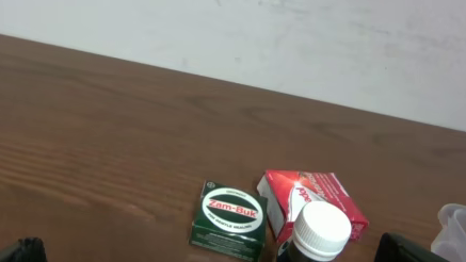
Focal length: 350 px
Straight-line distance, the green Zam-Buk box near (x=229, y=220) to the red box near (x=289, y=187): 7.5 centimetres.
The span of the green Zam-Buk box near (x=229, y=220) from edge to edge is 6.0 centimetres.
